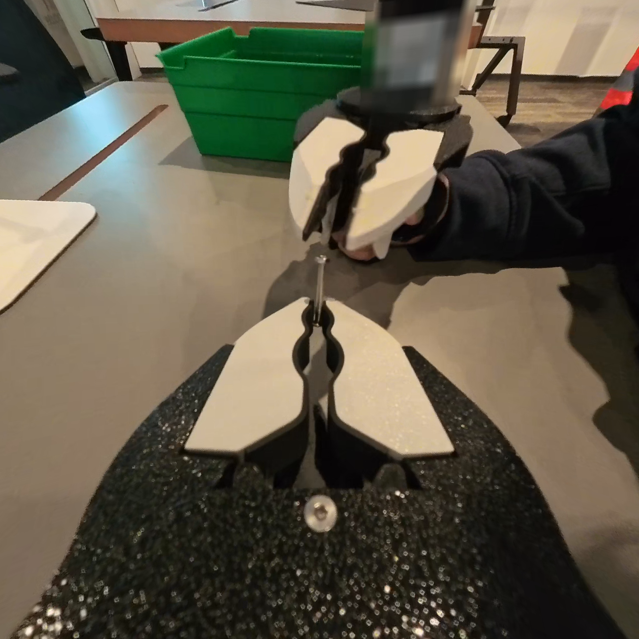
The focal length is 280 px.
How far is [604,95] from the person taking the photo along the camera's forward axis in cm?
284.4

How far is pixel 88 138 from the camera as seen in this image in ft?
1.367

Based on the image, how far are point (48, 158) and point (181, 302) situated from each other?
0.363 m

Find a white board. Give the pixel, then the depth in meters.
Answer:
[30, 247], 0.251 meters

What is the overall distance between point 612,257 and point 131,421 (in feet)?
1.345

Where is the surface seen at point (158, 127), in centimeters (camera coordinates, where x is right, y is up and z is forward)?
(-25.9, 30.9, 44.6)

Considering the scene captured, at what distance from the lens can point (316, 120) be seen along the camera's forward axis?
158 mm

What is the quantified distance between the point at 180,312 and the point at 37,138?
1.513ft

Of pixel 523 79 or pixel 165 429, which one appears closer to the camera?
pixel 165 429

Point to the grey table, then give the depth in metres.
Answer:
[130,347], 0.192 metres

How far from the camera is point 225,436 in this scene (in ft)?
0.217

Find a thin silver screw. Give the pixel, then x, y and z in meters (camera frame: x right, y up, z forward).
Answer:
(320, 283), at (0.001, 0.017, 0.131)

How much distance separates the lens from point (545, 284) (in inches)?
9.29

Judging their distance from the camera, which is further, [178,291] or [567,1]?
[567,1]

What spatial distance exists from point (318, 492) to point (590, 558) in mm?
163

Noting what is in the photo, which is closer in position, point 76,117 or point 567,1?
point 76,117

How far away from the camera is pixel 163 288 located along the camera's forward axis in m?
0.227

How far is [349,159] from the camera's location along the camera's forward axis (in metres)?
0.144

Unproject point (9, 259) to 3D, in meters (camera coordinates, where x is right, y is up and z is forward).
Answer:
(-0.271, 0.052, 0.241)

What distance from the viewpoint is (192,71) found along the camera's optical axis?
30.0 cm

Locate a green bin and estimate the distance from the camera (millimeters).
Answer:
(259,97), 311 millimeters
